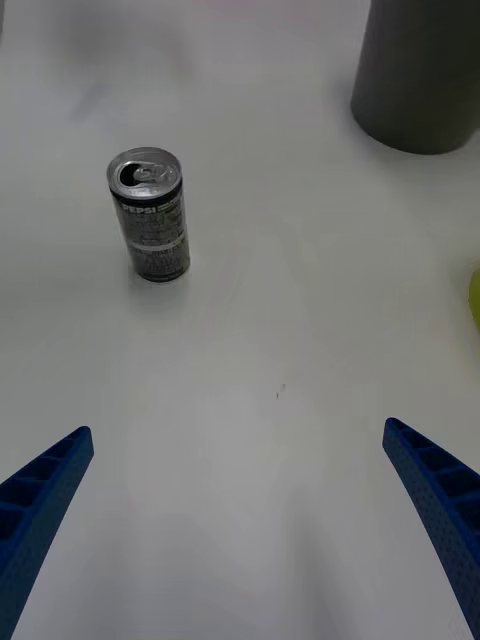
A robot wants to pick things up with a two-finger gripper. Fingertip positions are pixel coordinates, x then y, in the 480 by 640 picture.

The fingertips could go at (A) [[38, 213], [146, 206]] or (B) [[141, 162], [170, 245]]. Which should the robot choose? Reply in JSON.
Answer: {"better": "B", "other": "finger_hits_object"}

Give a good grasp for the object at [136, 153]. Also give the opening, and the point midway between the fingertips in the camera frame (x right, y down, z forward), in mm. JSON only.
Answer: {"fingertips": [[99, 207], [196, 196]], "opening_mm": 72, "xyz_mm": [-65, -90, 293]}

